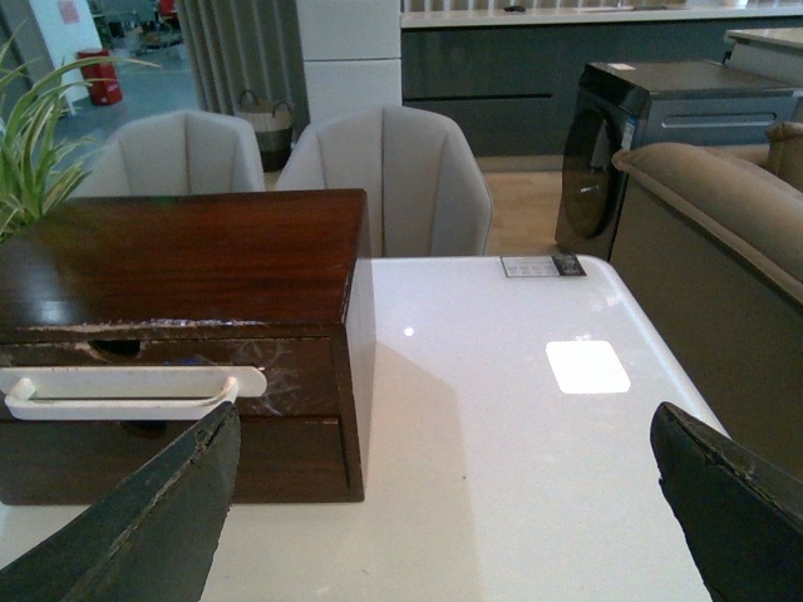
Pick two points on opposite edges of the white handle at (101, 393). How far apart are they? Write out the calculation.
Physical size ≈ 18.6 cm
Edge pixels: (8, 393), (261, 393)
Apparent size = 261 - 8 = 253 px
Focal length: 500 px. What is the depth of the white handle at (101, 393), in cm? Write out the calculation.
Distance = focal length * physical size / apparent size = 500 * 18.6 / 253 = 36.8 cm
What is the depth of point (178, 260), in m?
0.43
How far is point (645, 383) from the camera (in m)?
0.62
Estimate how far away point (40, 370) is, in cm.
36.6
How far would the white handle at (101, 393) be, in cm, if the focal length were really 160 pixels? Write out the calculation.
Distance = focal length * physical size / apparent size = 160 * 18.6 / 253 = 11.8 cm
